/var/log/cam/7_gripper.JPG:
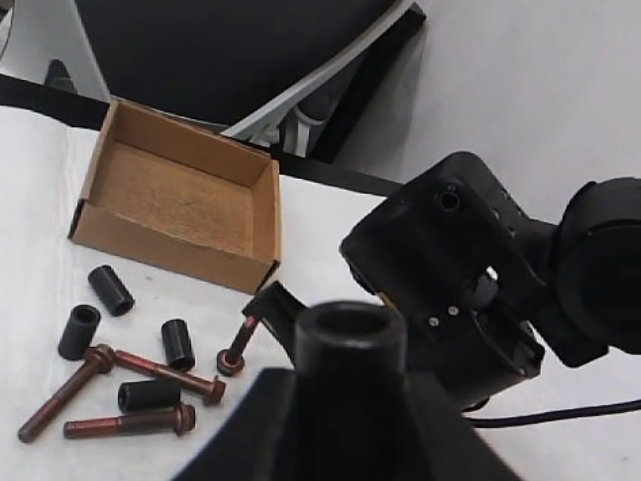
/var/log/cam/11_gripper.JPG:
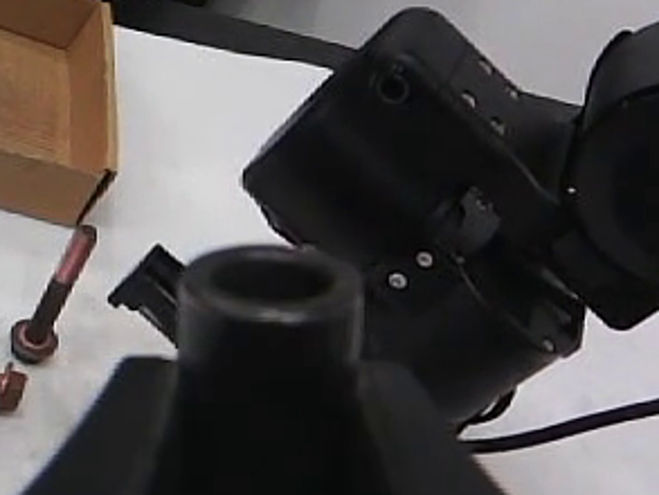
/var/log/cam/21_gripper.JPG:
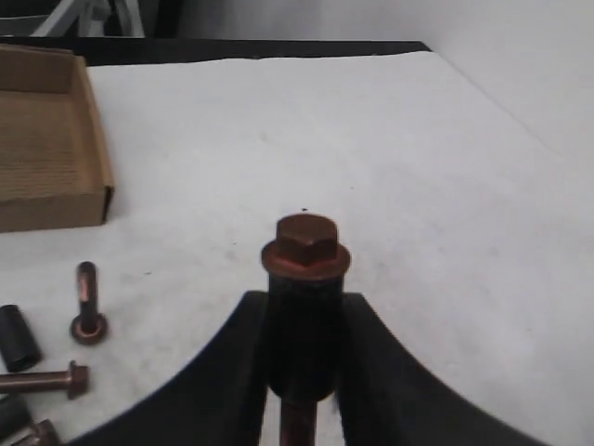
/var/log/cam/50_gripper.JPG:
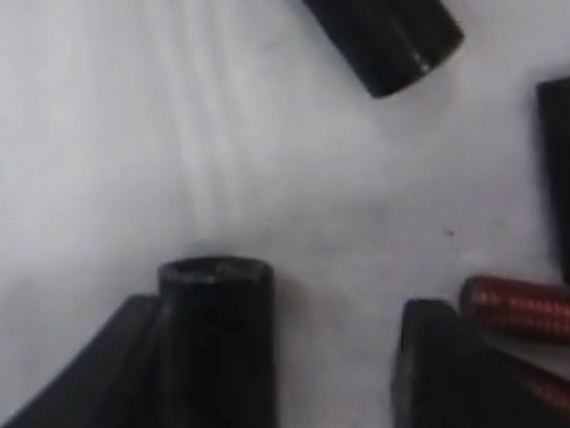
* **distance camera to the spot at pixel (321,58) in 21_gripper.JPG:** 58.9 cm
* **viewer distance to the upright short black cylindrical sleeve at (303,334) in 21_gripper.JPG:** 10.3 cm
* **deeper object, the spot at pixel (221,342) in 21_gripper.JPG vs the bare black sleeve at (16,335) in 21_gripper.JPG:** the bare black sleeve at (16,335) in 21_gripper.JPG
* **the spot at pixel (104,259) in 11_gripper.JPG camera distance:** 52.7 cm
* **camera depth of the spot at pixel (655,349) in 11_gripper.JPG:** 74.0 cm
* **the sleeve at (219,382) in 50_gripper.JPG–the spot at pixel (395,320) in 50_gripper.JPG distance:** 3.6 cm
